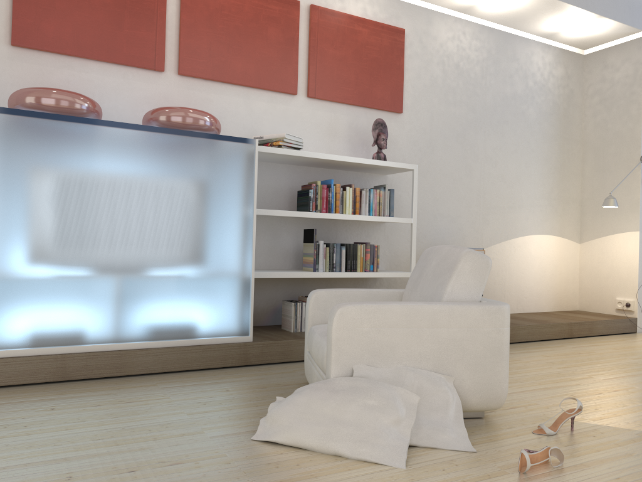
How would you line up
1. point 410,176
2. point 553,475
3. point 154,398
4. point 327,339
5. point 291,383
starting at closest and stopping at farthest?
1. point 553,475
2. point 327,339
3. point 154,398
4. point 291,383
5. point 410,176

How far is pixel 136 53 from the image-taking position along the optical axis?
4.06m

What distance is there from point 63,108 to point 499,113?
4.34 m

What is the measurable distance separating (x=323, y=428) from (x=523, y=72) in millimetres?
5118

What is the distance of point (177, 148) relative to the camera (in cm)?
357

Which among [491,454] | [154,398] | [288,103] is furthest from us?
[288,103]

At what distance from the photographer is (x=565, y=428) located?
8.67 feet

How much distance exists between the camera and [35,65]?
149 inches

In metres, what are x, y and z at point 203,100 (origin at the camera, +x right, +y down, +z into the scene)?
(-0.92, -1.10, 4.34)

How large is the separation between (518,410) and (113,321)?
2.38m

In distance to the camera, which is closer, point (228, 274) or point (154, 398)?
point (154, 398)

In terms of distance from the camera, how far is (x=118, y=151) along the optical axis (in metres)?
3.40

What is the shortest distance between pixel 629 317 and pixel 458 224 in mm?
2149

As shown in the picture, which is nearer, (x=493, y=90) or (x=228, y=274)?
(x=228, y=274)

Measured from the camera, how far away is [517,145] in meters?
6.04

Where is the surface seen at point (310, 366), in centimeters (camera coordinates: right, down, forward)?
(-6, 71, 316)

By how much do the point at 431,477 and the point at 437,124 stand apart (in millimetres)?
4074

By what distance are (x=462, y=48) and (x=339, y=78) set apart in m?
1.57

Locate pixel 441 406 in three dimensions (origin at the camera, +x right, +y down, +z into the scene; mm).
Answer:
(543, 743, 2502)

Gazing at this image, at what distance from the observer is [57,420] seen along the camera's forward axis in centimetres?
255

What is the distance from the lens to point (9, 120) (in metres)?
3.11

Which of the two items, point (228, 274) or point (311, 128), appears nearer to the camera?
point (228, 274)

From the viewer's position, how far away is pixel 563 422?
8.51 feet
